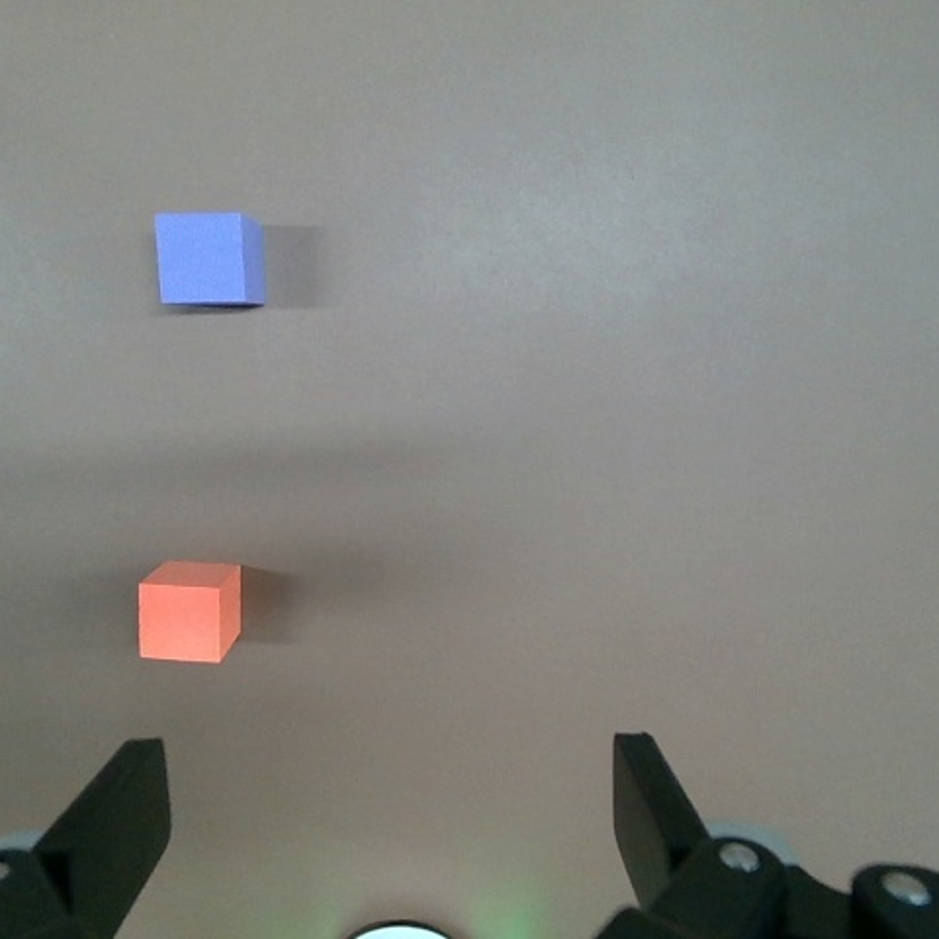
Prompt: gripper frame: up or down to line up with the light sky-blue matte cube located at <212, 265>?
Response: In the gripper's frame, the vertical direction toward the light sky-blue matte cube located at <212, 265> is up.

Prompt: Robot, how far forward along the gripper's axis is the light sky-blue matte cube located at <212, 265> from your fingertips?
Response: The axial distance from the jaws to the light sky-blue matte cube located at <212, 265> is 38.0 centimetres.

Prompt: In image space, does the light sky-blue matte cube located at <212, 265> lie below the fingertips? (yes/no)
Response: No.

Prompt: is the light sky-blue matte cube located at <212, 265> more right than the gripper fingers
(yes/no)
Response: No.

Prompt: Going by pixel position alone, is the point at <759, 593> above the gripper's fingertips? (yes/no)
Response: Yes.

